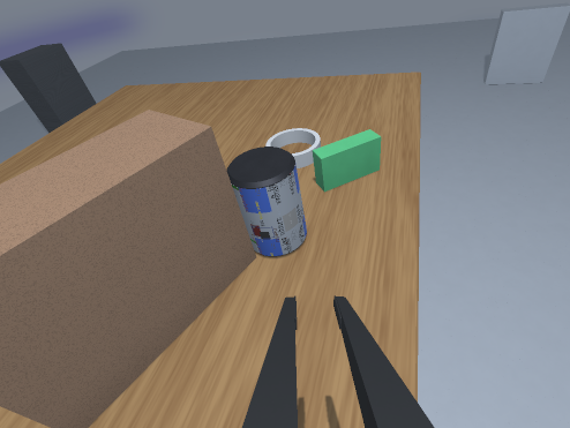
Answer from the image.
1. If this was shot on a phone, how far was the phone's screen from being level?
49°
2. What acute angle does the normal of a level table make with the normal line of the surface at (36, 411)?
90°
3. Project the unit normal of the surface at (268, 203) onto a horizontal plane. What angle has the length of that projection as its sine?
90°
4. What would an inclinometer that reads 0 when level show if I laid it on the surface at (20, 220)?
0°
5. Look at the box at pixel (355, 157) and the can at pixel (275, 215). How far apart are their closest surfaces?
6.5 cm
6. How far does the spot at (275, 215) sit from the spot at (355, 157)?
17.3 cm
